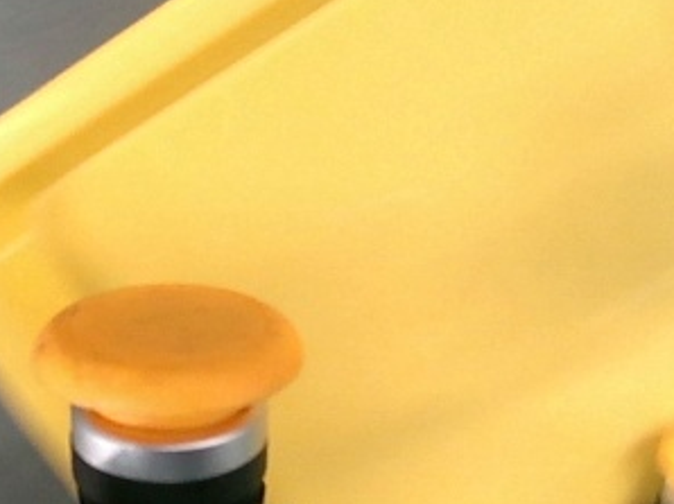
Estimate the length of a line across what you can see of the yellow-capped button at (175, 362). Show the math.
Actual span ≈ 3.8 cm
Edges: (35, 362), (299, 362)
Span in the image = 299 - 35 = 264 px
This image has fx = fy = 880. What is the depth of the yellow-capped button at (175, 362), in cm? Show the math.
Distance from the camera = focal length × actual span / span in the image = 880 × 3.8 / 264 = 12.7 cm
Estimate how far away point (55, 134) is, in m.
0.237
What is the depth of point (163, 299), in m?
0.144
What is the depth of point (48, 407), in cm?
26.0
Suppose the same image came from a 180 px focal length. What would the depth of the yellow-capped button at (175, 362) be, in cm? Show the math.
Distance from the camera = focal length × actual span / span in the image = 180 × 3.8 / 264 = 2.6 cm
